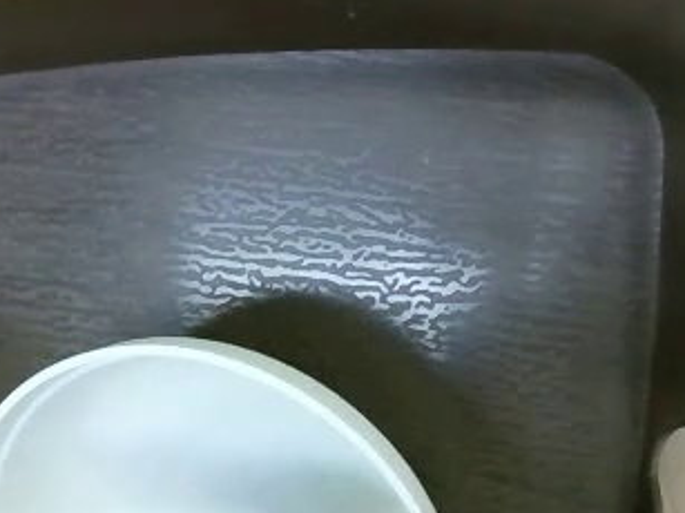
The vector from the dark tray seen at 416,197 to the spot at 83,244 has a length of 9cm.
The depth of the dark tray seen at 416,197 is 19cm.
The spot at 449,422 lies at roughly 19cm from the camera.
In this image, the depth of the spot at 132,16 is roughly 19cm.
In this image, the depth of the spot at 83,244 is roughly 21cm.
